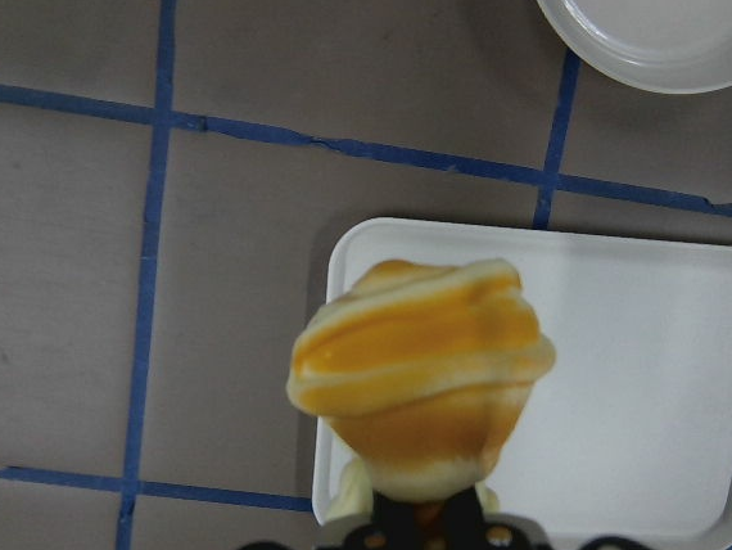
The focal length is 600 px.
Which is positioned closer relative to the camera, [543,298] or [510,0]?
[510,0]

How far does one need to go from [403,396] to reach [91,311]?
0.296 metres

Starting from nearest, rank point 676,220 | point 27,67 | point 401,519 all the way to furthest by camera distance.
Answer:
1. point 401,519
2. point 27,67
3. point 676,220

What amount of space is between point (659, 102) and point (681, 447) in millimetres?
233

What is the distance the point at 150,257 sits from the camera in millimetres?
369

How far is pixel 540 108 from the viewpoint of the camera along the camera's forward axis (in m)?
0.363

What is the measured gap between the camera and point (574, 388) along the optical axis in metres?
0.396

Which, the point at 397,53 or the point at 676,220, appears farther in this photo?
the point at 676,220

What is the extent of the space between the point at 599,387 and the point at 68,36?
15.43 inches

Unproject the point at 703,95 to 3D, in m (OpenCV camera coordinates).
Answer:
(0.209, -0.111, 0.366)

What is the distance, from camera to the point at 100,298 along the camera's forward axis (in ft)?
1.220

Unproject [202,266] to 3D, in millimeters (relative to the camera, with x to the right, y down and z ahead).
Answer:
(-101, -5, 371)

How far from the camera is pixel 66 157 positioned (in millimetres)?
355

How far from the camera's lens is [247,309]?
14.86 inches

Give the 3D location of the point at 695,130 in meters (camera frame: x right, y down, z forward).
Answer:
(0.206, -0.091, 0.370)

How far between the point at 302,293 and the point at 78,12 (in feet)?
0.676

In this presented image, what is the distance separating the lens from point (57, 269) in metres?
0.367

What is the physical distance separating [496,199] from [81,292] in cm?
26.3

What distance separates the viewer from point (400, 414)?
13.8cm

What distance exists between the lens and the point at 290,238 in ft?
1.216

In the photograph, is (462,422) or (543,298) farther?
(543,298)

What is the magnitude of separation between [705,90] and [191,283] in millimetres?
327

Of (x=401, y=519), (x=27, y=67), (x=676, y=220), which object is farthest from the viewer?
(x=676, y=220)
